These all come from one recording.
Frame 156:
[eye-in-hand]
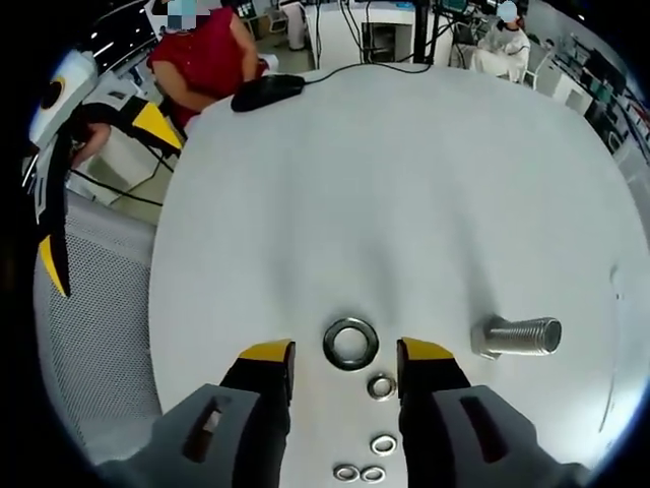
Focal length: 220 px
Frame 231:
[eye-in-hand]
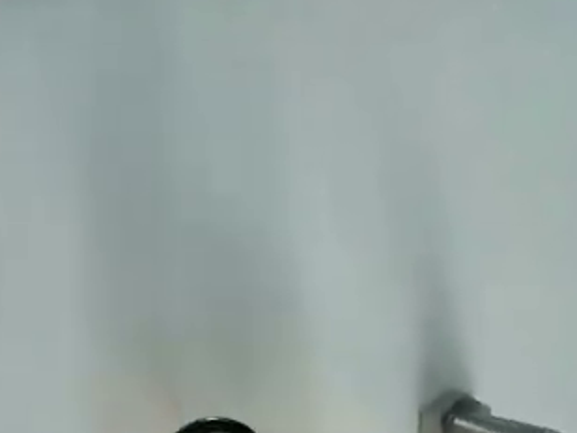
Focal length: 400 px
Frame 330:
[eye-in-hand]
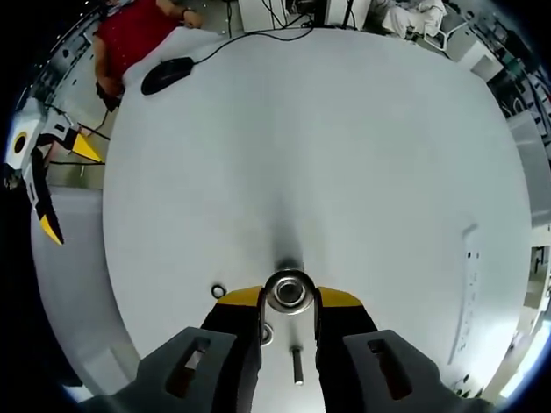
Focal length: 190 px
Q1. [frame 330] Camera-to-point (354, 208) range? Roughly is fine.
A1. About 19 cm

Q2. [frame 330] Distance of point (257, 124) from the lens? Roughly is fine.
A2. About 21 cm

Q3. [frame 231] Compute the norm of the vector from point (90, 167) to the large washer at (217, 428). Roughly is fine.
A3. About 12 cm

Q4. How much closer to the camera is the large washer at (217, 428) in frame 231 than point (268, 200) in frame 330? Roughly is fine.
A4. 9 cm

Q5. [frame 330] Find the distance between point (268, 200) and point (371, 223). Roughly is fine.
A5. About 12 cm

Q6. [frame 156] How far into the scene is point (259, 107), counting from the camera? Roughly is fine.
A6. About 24 cm

